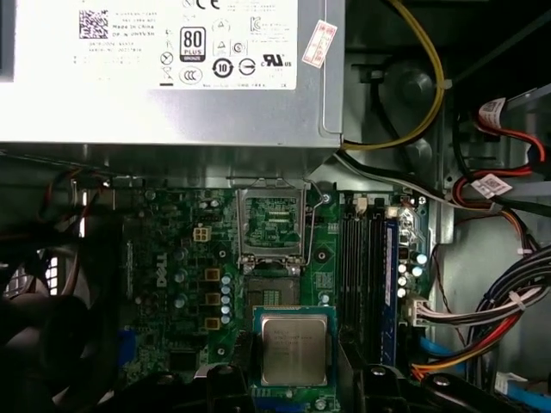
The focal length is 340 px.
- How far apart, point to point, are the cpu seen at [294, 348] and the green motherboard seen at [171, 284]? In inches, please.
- 5.5 inches
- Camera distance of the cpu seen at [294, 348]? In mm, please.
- 150 millimetres
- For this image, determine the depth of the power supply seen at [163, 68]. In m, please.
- 0.116 metres
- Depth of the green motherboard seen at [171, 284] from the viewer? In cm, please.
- 25.9 centimetres
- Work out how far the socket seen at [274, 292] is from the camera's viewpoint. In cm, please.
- 25.7 centimetres
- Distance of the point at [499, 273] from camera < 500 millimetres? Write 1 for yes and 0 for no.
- 1
